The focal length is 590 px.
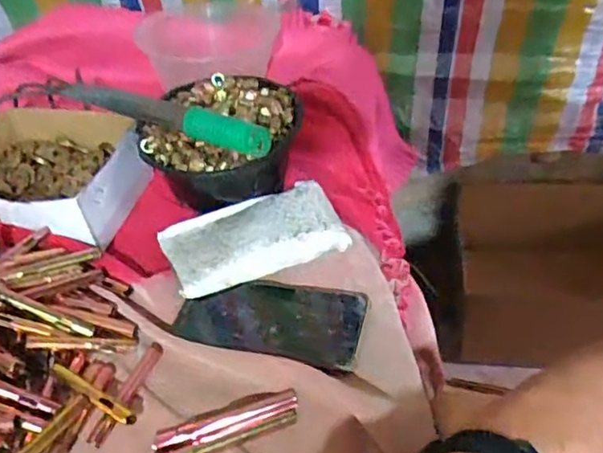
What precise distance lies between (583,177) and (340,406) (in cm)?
93.6

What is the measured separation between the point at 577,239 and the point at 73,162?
0.968 metres

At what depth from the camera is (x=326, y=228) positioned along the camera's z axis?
538 millimetres

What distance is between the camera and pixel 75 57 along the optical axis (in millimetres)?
762

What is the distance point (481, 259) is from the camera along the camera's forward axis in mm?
1217

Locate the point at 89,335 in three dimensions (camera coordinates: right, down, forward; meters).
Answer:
(-0.171, 0.088, 0.472)

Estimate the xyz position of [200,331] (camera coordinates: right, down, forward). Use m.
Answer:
(-0.084, 0.087, 0.489)

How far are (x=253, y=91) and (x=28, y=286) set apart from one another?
293 millimetres

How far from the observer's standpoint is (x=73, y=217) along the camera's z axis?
1.750 ft

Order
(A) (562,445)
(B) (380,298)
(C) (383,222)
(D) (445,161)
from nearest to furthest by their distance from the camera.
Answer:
1. (A) (562,445)
2. (B) (380,298)
3. (C) (383,222)
4. (D) (445,161)

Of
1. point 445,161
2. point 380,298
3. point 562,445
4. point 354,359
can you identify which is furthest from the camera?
point 445,161

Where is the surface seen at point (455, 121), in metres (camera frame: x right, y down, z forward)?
(0.241, -0.164, 0.949)

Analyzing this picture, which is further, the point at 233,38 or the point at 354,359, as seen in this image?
the point at 233,38

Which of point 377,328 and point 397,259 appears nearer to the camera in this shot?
point 377,328

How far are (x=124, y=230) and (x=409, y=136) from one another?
53.4cm

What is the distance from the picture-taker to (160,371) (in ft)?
1.510

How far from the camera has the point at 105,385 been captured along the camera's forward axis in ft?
1.478

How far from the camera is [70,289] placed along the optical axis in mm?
504

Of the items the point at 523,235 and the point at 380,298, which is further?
the point at 523,235

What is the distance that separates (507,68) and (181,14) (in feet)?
1.578

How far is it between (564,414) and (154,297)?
328 millimetres

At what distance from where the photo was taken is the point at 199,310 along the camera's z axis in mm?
497

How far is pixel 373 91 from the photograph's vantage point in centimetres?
84.2
